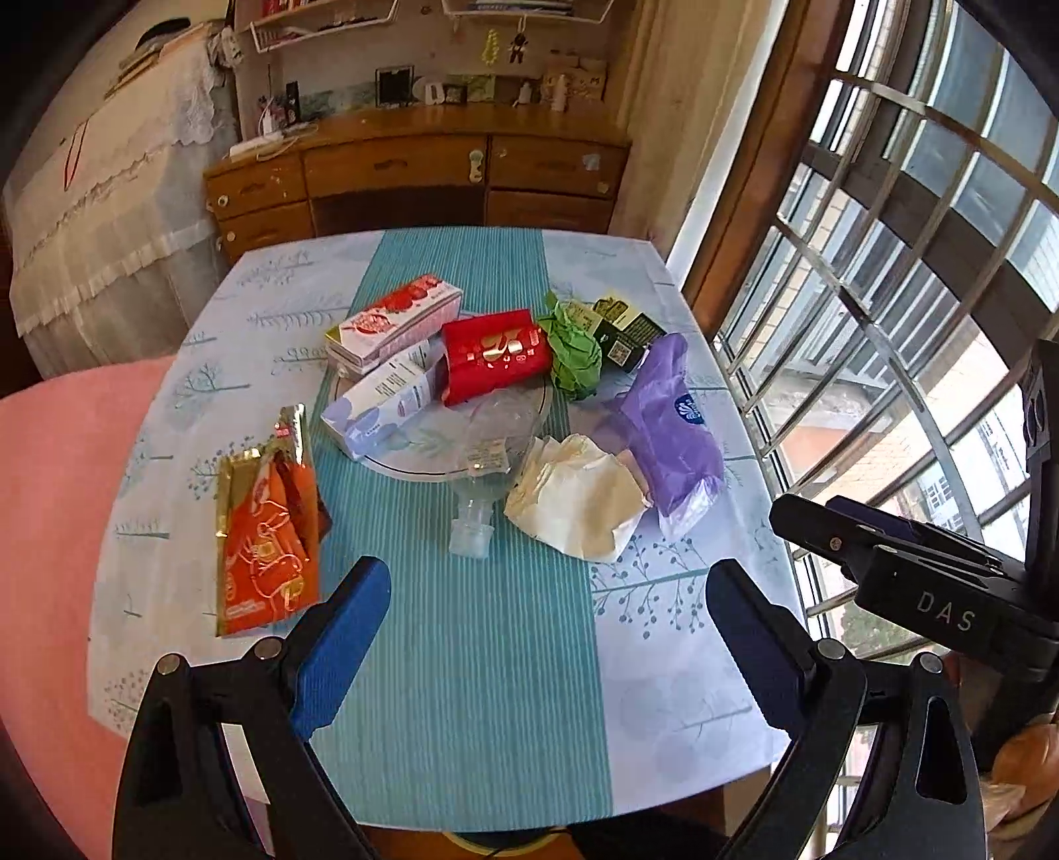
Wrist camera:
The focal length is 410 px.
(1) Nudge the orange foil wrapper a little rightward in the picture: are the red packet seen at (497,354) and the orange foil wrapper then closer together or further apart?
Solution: closer together
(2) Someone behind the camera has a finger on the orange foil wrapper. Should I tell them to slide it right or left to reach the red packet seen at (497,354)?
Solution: right
